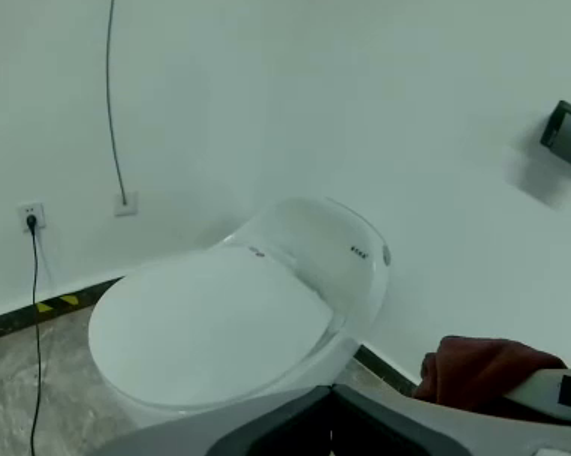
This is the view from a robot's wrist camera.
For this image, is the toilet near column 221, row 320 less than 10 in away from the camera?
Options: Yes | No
No
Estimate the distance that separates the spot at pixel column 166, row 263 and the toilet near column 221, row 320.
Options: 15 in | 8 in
8 in
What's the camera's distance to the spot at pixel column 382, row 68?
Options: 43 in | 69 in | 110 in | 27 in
27 in
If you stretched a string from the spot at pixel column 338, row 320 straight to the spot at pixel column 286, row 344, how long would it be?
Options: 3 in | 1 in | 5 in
5 in
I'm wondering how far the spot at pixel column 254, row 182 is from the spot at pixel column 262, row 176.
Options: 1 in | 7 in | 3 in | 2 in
3 in
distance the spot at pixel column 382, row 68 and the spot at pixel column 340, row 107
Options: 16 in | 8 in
8 in
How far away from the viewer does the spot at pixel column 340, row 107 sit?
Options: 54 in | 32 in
32 in
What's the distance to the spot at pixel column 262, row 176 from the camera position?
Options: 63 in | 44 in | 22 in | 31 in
44 in
